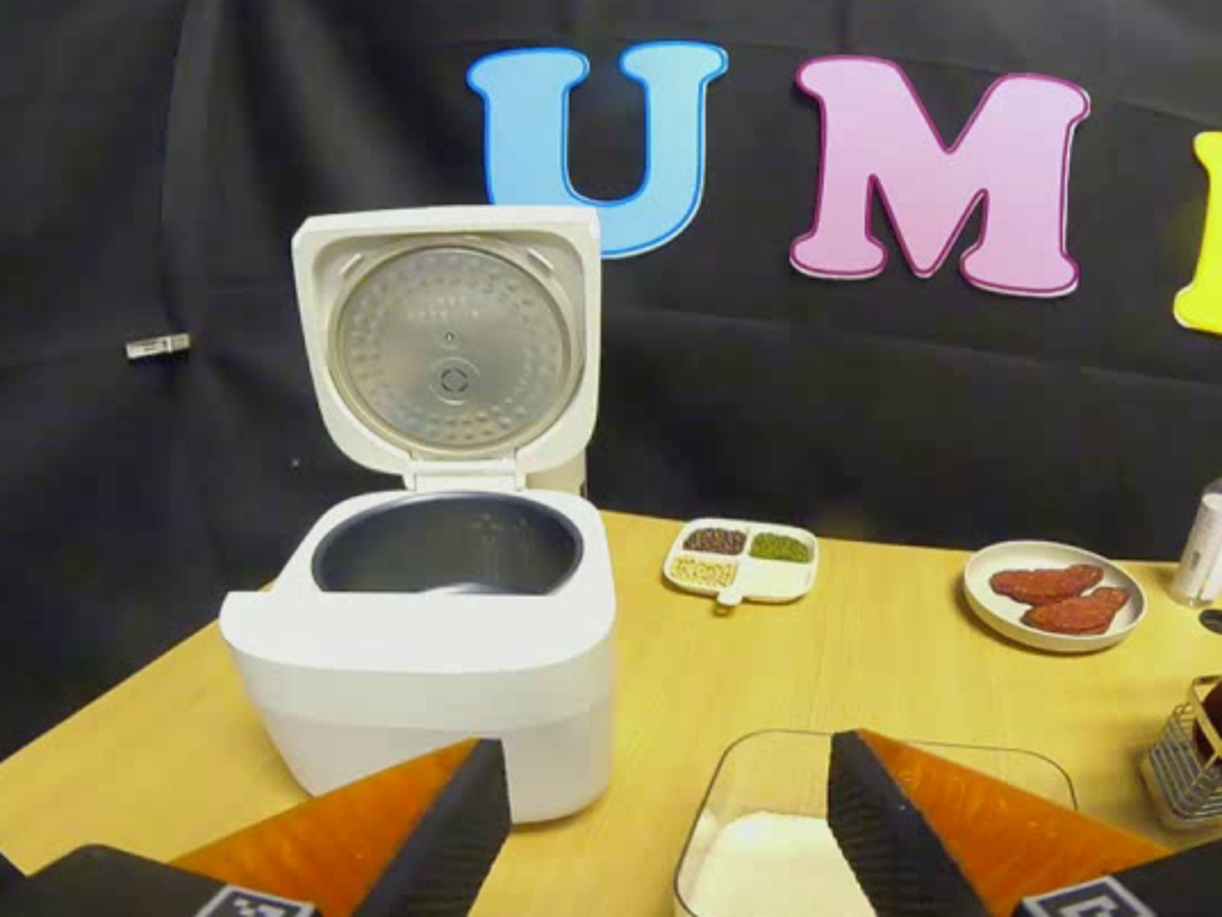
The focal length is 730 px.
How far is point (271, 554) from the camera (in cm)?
106.5
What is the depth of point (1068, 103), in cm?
67.4
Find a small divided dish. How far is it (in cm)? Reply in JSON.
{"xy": [729, 558], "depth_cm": 78.3}
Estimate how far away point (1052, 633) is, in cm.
60.0
